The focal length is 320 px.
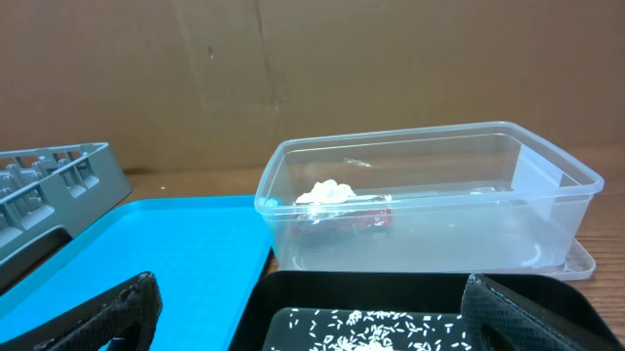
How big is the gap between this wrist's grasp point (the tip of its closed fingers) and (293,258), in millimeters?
238

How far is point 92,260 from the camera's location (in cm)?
43.2

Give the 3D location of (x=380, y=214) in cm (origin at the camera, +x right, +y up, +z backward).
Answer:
(6.4, -3.7, -28.7)

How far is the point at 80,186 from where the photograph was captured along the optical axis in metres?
0.517

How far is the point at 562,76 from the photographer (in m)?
0.513

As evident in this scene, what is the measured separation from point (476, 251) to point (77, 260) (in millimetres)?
502

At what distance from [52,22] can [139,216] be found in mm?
411

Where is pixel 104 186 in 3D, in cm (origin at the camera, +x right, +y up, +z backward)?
(-36.5, -2.3, -55.9)

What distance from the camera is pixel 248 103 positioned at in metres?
0.608

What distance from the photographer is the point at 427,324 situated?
0.919 ft

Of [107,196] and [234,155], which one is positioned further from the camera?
[234,155]

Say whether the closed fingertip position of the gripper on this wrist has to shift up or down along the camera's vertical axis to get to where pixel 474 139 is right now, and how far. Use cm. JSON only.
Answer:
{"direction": "up", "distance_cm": 8.2}

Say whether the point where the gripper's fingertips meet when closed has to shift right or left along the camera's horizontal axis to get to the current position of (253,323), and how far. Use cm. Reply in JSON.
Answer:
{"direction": "left", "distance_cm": 5.0}

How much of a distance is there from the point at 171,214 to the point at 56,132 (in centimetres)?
41.2

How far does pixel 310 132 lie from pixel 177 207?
0.908 feet

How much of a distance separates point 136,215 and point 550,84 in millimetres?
726

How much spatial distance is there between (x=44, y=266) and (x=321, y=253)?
1.226 feet

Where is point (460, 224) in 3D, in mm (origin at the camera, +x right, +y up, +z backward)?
(138, -46, -287)

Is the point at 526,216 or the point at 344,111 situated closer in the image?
the point at 526,216

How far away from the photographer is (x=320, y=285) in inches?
11.96

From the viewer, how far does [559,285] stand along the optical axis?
0.253m

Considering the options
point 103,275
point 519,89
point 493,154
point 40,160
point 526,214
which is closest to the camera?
point 526,214

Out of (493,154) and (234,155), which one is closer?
(493,154)

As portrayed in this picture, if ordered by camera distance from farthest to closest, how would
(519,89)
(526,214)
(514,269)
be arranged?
(519,89) > (514,269) > (526,214)

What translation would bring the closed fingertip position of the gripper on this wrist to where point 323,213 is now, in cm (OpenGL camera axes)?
(1.3, -0.1, -19.6)

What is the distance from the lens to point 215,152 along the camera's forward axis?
0.666m

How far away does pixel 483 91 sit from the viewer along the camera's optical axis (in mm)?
541
